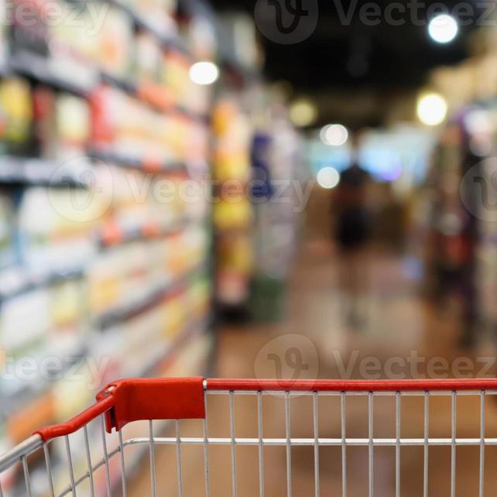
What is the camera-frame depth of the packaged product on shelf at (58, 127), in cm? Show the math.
Opposite edges: (47, 88), (47, 159)
Real size parallel to the image plane ≈ 30.4 cm
Size in the image = 159 - 88 = 71 px
Focal length ≈ 650 px
Depth = focal length × real size / size in the image = 650 × 30.4 / 71 = 278.3 cm
